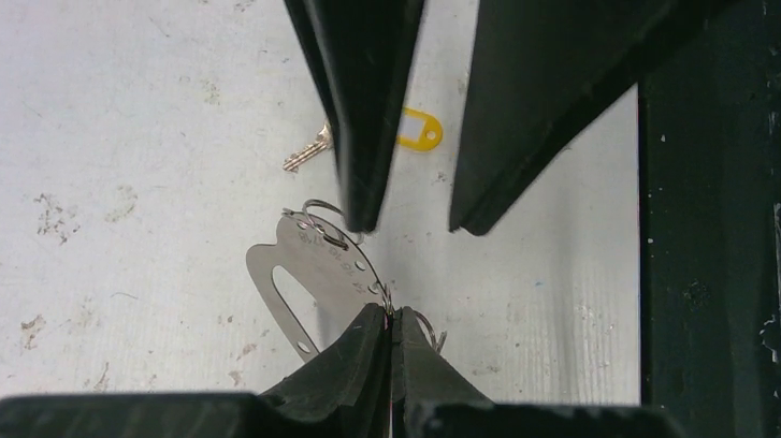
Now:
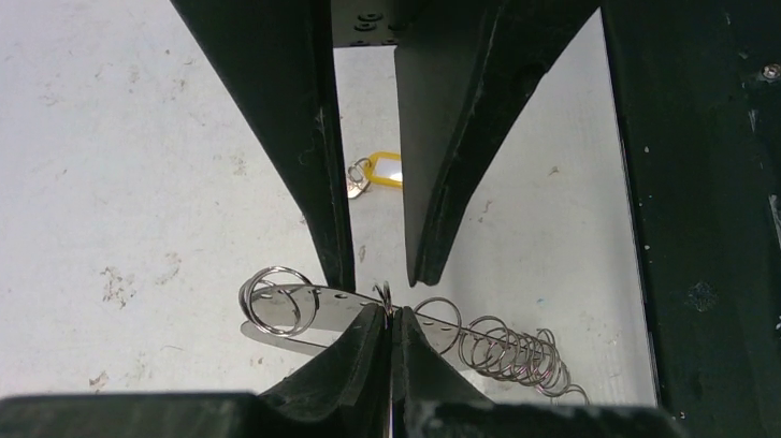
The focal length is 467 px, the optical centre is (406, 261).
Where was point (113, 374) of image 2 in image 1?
[51, 318]
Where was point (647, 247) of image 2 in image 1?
[650, 240]
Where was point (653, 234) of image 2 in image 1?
[658, 228]
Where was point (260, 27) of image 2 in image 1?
moved
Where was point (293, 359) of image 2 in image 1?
[267, 319]
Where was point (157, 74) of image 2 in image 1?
out of view
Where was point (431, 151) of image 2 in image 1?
moved
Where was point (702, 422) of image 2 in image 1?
[679, 417]
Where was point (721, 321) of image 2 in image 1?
[710, 322]
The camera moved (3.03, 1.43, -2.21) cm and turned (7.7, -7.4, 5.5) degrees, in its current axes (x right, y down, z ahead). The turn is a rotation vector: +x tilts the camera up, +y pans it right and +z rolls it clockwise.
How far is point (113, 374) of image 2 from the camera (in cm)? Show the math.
In image 1: (51, 318)
Lens distortion: small
With the camera's turn undone = (51, 318) rotated by (-7.7, 7.4, -5.5) degrees = (139, 405)
Shift in y = 405 - 374 = 31 px
Pixels from centre = 405 - 261 = 144 px
Depth = (focal length * move down - pixels from centre * move ahead) / shift = (467 * 1.43 - 144 * (-2.21)) / 31 = (667.81 - (-318.24)) / 31 = 986.05 / 31 = 31.8 cm
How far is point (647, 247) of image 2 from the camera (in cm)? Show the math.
In image 1: (650, 240)
Lens distortion: small
With the camera's turn undone = (650, 240) rotated by (-7.7, 7.4, -5.5) degrees = (732, 275)
Shift in x = 732 - 647 = 85 px
Pixels from centre = 732 - 406 = 326 px
Depth = (focal length * move right - pixels from centre * move ahead) / shift = (467 * 3.03 - 326 * (-2.21)) / 85 = (1415.01 - (-720.46)) / 85 = 2135.47 / 85 = 25.1 cm
